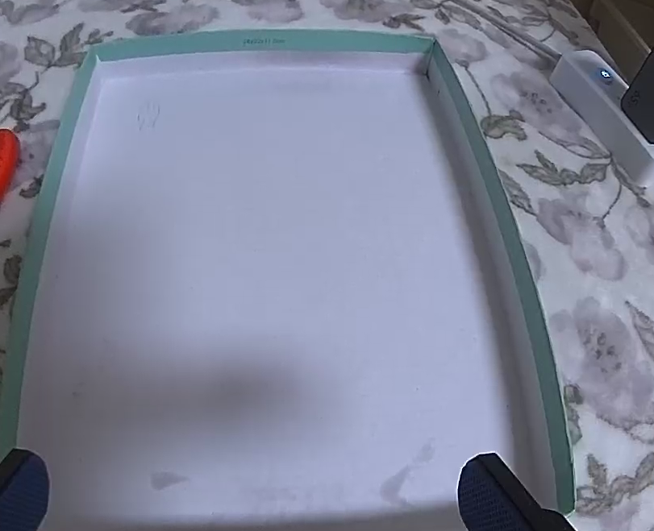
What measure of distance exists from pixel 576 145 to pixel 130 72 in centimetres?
31.5

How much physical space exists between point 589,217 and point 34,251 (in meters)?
0.317

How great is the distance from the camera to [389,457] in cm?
19.9

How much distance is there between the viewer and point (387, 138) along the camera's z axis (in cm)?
29.3

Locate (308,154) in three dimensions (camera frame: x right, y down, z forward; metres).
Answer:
(-0.010, -0.063, 0.279)

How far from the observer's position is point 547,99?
0.345m

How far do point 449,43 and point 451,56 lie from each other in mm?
19

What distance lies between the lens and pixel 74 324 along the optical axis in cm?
21.2

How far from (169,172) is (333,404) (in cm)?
15.4

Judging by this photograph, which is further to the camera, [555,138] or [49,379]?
[555,138]

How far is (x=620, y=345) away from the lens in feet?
0.797

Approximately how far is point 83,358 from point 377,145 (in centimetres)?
20.0

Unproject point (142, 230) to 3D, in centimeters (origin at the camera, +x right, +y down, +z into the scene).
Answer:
(-9.4, -1.9, 24.3)

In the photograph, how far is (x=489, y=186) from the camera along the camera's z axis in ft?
0.841

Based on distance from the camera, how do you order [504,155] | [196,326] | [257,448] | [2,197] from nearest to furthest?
[257,448], [196,326], [2,197], [504,155]

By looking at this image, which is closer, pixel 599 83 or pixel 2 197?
pixel 2 197

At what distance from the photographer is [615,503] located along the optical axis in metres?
0.198

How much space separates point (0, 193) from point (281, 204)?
0.162 metres

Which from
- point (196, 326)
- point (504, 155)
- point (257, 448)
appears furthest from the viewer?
point (504, 155)

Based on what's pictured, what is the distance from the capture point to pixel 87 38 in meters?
0.331

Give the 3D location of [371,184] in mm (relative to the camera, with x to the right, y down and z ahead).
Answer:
(25, -45, 273)

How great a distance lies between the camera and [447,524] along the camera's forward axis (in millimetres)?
187

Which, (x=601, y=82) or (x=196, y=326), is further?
(x=601, y=82)
